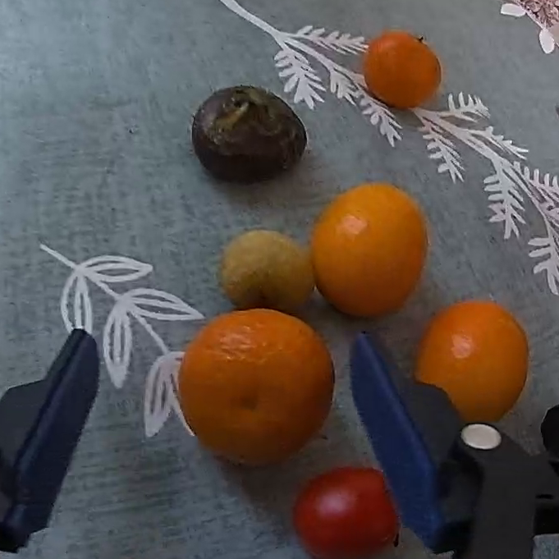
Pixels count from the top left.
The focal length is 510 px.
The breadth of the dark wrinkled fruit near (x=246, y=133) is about 0.043 m.
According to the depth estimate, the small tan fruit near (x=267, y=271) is 0.144 m from the camera.
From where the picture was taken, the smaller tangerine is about 0.218 m away.
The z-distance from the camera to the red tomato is 0.102 m.
